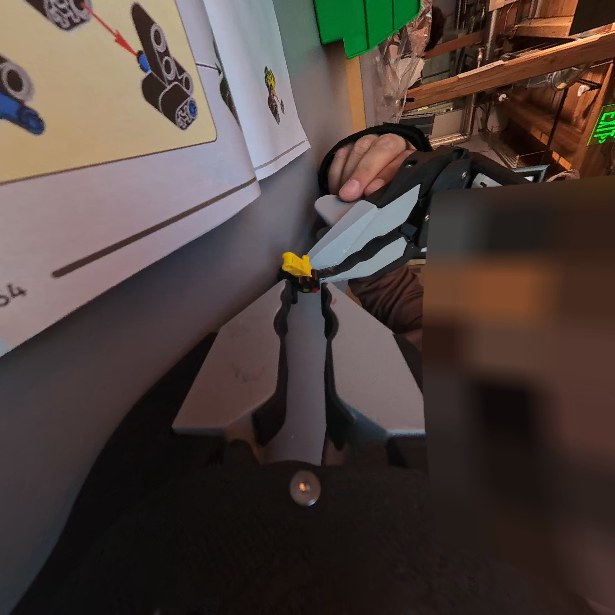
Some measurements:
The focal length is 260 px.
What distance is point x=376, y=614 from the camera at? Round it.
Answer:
4 centimeters.
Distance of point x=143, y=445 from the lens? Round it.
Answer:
6 centimeters.
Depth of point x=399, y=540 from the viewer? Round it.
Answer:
4 centimeters.
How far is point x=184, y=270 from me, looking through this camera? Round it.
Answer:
9 centimeters.
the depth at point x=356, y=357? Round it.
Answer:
8 centimeters.
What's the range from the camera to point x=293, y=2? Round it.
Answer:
21 centimeters.
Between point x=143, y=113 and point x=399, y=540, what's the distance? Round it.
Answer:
10 centimeters.
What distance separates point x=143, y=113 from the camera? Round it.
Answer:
6 centimeters.
